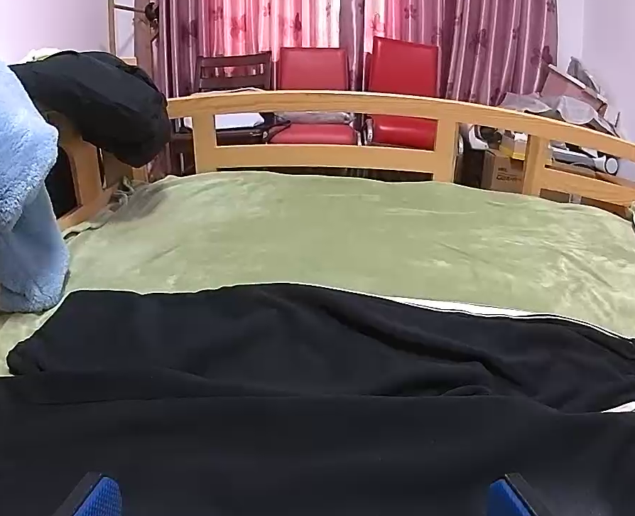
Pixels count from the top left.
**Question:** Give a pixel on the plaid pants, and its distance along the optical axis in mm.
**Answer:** Not in view

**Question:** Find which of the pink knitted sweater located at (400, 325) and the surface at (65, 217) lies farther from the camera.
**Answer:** Not found

**Question:** what is distance of the surface at (164, 138) to the camera
Answer in mm. No need to be exact. Just the number.
**Answer:** 934

**Question:** camera to the pants located at (312, 435) distance pls
Answer in mm. No need to be exact. Just the number.
**Answer:** 389

